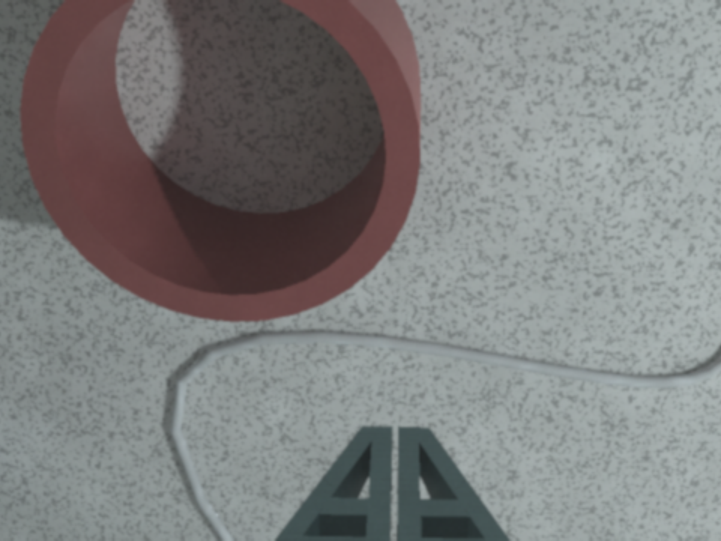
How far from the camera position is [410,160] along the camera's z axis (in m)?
0.215

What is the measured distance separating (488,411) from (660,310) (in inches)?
2.53

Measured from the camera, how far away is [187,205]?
268 millimetres

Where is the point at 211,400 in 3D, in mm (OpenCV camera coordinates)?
(-49, 43, 311)

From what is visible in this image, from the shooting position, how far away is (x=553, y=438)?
31.1 centimetres

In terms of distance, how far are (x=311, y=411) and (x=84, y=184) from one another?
11.6 cm

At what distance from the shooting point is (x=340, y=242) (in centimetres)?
23.6

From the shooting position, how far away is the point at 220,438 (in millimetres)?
319

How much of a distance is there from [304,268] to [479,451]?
11.3 cm

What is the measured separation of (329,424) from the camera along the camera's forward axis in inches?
12.33

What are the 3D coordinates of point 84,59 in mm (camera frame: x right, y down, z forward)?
(-65, -50, 224)

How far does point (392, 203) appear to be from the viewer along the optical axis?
220 millimetres

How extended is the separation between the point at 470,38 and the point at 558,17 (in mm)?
23

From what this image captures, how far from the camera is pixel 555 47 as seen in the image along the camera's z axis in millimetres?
248

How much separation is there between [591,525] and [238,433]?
12.8 centimetres

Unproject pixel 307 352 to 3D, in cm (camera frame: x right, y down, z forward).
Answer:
(-1.7, 2.6, 30.0)

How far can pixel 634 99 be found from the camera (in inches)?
9.98
